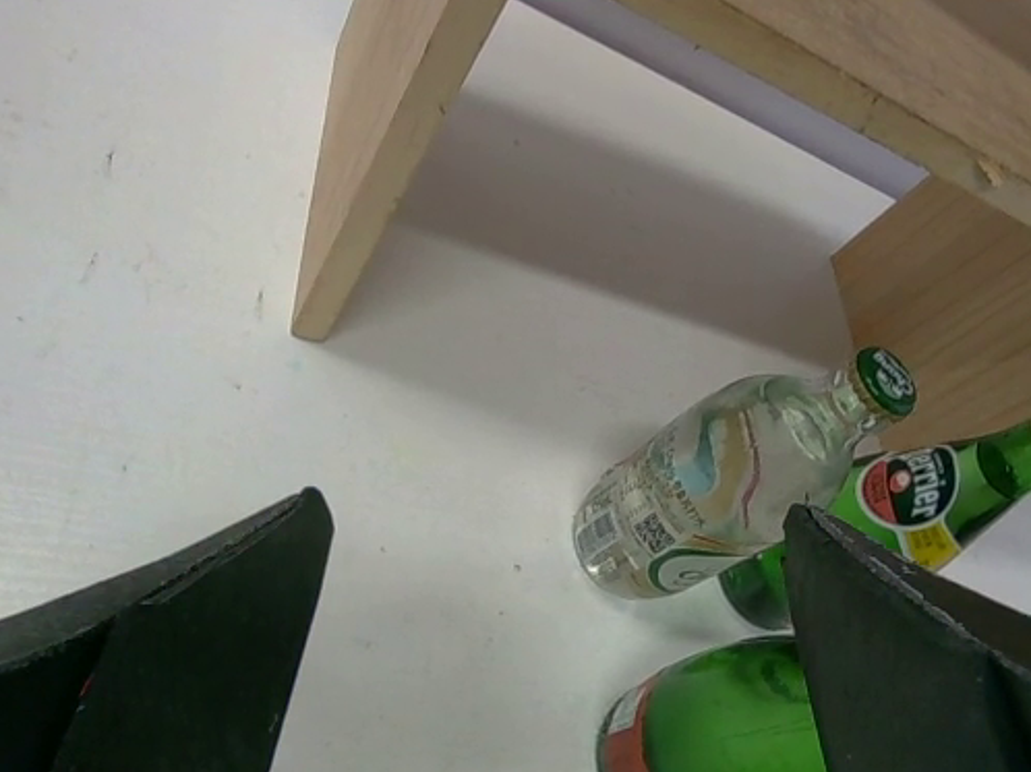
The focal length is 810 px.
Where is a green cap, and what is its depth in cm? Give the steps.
Pixel: (885, 383)
Edges: (857, 356), (911, 411)
Size in pixels = sqrt((911 - 857)**2 + (411 - 356)**2) = 77 px
Physical size ~ 2.6 cm
Depth = focal length * physical size / size in pixels = 810 * 2.6 / 77 = 27.4 cm
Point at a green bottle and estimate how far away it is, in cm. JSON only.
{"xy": [709, 752], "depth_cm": 27.7}
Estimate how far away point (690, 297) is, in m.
0.51
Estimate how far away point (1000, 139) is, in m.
0.30
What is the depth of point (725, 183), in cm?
59.7
